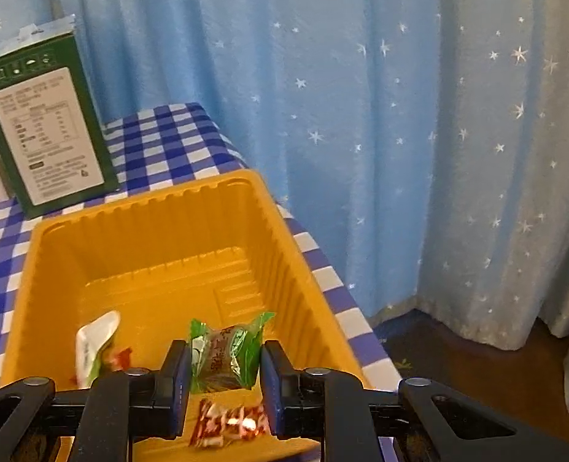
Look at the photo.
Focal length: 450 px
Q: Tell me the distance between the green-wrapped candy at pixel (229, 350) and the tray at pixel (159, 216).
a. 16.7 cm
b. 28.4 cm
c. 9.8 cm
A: b. 28.4 cm
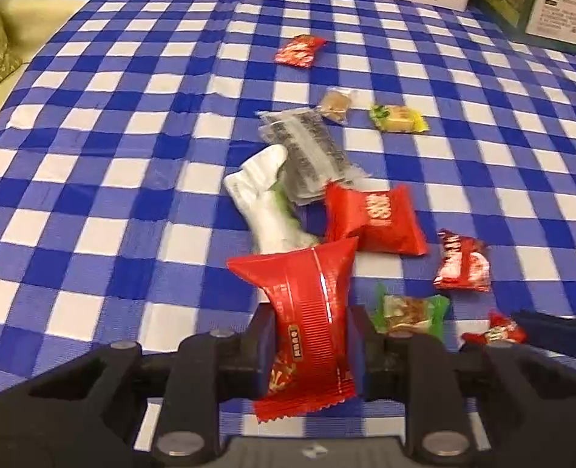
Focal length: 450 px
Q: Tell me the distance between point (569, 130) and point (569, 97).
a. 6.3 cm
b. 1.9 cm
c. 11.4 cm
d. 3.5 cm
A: a. 6.3 cm
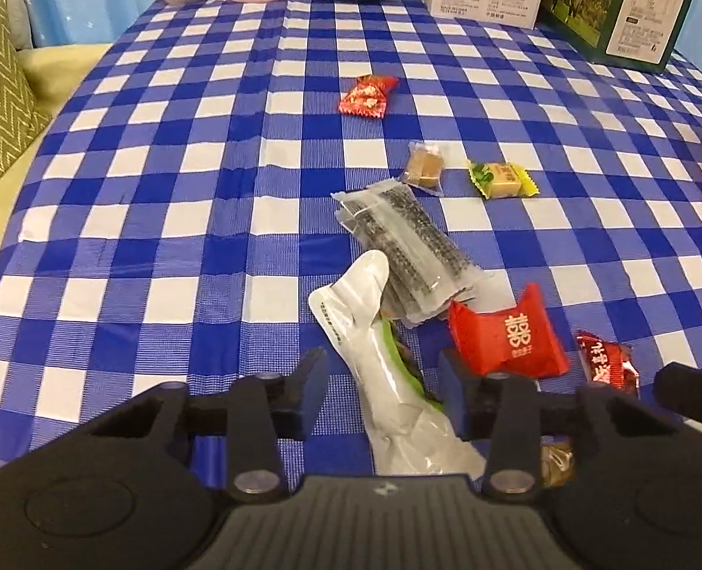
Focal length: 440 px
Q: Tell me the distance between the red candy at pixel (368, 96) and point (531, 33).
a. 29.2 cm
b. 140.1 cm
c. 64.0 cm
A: a. 29.2 cm
